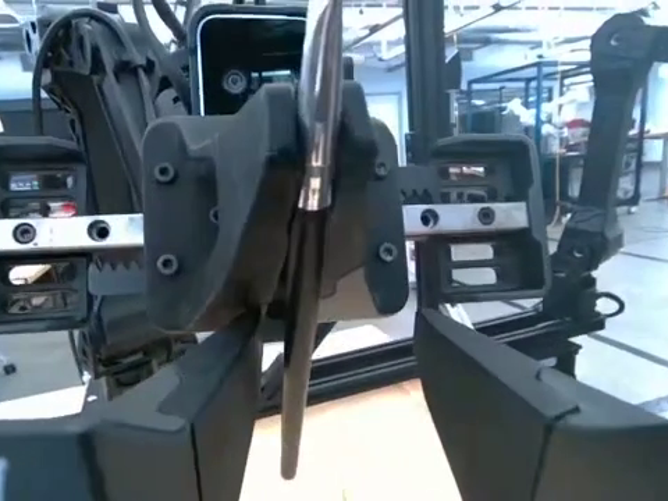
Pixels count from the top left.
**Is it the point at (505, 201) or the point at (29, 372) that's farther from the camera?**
the point at (29, 372)

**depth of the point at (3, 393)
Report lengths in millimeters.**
approx. 1987 millimetres

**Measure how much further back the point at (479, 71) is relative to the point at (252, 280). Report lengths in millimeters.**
approx. 4354 millimetres

